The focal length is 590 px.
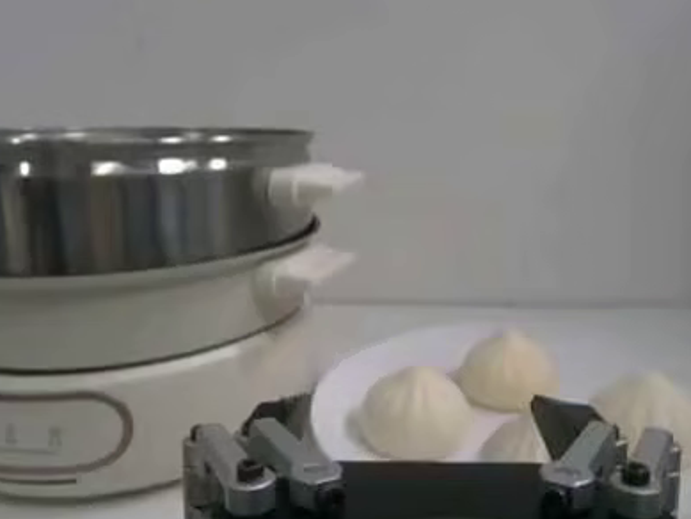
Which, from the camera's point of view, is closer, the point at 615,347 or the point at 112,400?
the point at 112,400

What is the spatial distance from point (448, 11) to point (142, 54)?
0.364 metres

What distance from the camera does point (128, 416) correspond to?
35.5 cm

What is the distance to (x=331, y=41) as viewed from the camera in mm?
686

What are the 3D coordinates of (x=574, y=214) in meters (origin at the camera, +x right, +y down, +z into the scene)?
(0.272, -0.054, 0.680)

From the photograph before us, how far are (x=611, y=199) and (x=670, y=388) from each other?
366 mm

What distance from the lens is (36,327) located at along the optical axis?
33.6 centimetres

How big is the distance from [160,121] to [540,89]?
1.492ft

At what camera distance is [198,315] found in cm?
35.9

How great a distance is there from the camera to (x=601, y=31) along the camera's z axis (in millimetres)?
631

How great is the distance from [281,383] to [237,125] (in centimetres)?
40.7

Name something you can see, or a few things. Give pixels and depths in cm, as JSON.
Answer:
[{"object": "steamer", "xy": [87, 276], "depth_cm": 32.4}]

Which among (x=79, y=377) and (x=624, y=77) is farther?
(x=624, y=77)

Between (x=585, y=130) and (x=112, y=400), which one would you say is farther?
(x=585, y=130)

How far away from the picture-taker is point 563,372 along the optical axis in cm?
54.3

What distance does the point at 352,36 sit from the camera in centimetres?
68.1

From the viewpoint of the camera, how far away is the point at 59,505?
38.7cm

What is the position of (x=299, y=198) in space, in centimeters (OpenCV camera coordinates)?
(-2.8, -3.8, 37.7)
